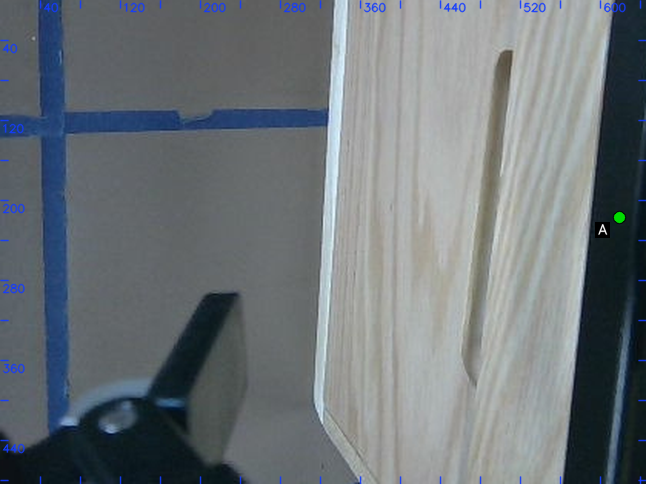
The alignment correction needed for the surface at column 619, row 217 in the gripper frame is 3.3 centimeters to the right and 2.4 centimeters up.
